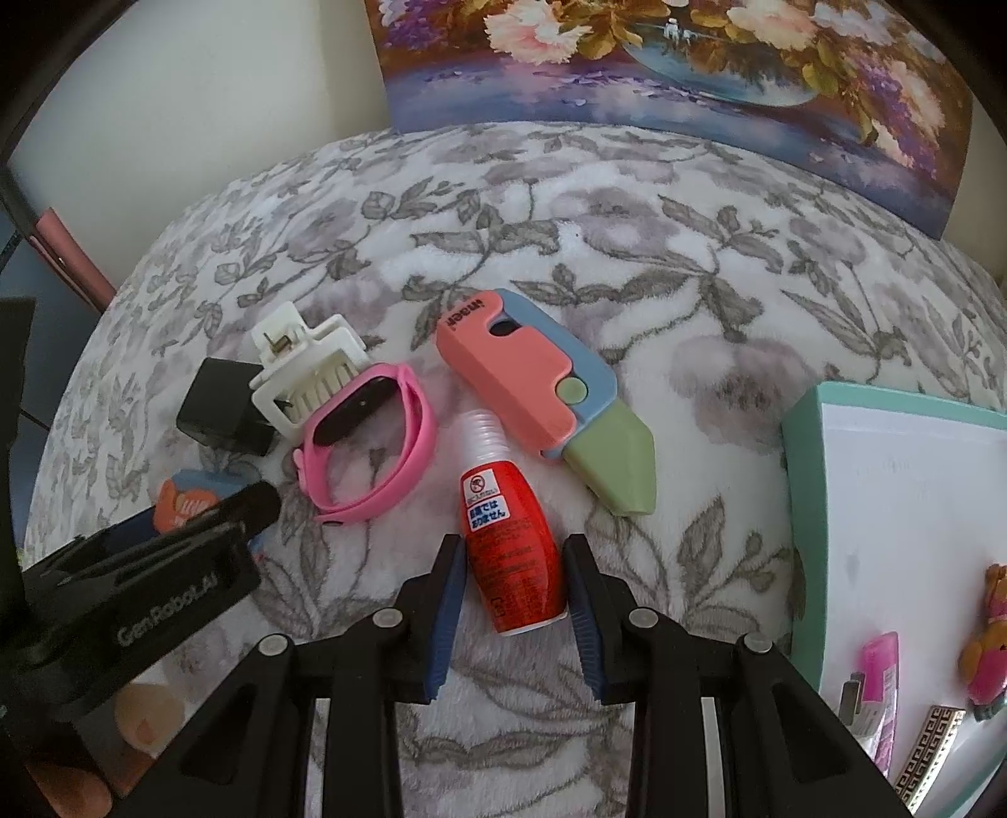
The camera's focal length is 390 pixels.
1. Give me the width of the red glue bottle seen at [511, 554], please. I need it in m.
0.026 m.
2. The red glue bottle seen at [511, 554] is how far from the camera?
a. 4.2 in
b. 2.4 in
a.
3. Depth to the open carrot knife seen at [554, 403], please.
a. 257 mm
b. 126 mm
b.
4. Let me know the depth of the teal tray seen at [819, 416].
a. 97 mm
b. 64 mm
a.
